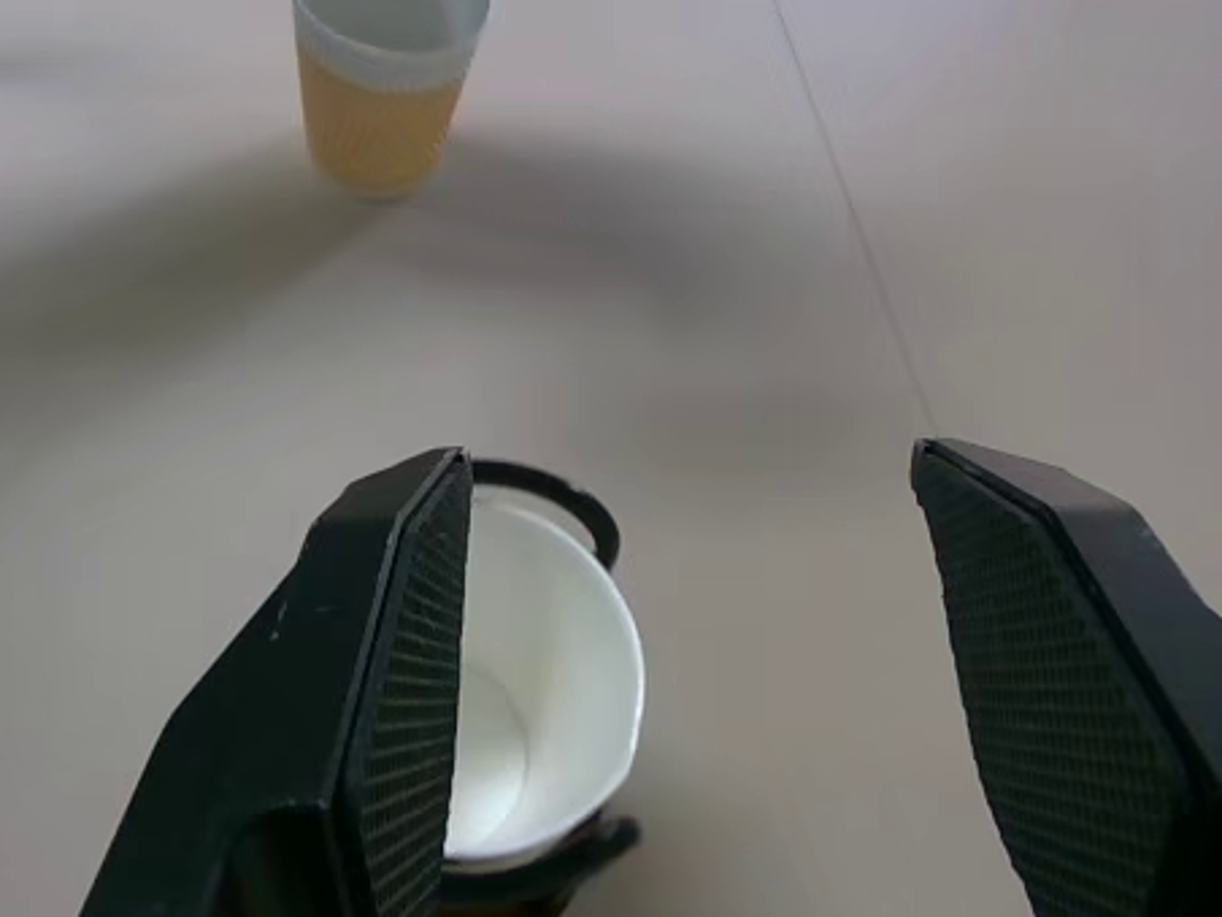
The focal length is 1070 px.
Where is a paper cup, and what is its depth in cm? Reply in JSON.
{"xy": [385, 55], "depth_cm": 34.7}
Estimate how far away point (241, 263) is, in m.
0.385
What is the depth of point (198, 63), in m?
0.429
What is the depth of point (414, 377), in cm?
37.6
